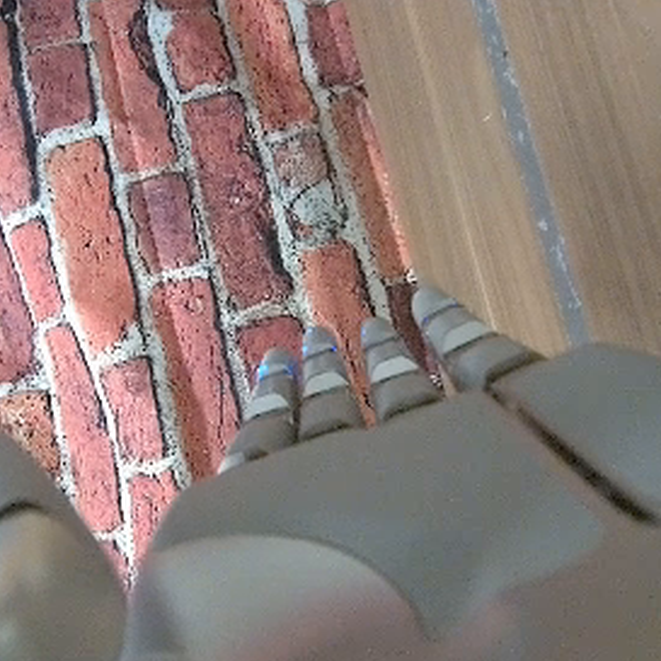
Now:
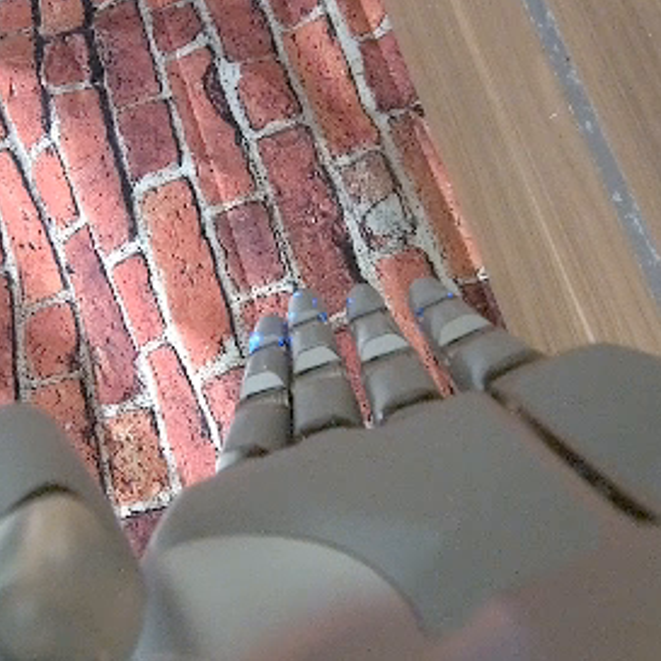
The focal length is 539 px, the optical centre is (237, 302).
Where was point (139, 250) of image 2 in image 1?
[40, 215]
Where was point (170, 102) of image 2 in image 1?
[89, 49]
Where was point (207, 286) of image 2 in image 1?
[113, 264]
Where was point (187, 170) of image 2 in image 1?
[101, 130]
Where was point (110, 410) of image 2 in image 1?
[1, 389]
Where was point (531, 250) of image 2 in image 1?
[456, 263]
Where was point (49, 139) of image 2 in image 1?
out of view
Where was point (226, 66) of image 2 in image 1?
[156, 15]
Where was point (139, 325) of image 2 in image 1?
[37, 299]
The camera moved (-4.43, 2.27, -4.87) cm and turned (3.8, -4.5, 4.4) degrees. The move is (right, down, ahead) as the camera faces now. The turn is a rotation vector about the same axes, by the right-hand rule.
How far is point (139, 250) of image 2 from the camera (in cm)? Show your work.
Match in image 1: (40, 215)
Lens distortion: small, but non-square pixels can throw off triangulation
Depth by eye ≈ 56.9 cm
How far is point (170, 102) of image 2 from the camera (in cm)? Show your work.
Match in image 1: (89, 49)
Lens distortion: small, but non-square pixels can throw off triangulation
Depth by eye ≈ 60.8 cm
